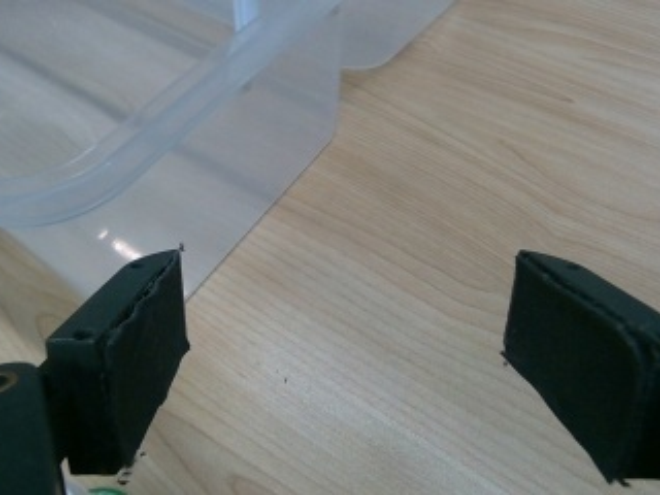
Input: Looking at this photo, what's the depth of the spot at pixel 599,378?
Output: 75 millimetres
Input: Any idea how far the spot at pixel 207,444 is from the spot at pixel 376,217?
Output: 131 millimetres
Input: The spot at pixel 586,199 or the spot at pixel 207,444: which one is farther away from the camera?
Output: the spot at pixel 586,199
